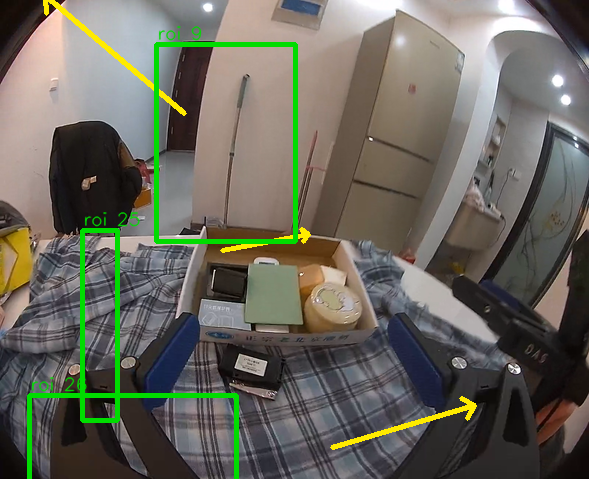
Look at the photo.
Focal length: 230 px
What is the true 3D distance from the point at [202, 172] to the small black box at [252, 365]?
60.0 in
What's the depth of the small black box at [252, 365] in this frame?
8.4 in
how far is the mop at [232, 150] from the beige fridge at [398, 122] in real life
40.9 in
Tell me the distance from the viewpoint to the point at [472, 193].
53.6 in
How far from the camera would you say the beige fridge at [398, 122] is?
38.0 in
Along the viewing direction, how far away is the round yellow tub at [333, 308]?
10.4 in
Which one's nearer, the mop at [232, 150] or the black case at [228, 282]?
The black case
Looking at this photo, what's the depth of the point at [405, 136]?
39.9 in
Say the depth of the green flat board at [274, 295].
11.3 in
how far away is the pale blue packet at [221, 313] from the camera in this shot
9.9 in
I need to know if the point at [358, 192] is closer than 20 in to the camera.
No
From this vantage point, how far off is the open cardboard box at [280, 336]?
9.4 in
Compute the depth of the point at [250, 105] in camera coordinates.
48.9 in
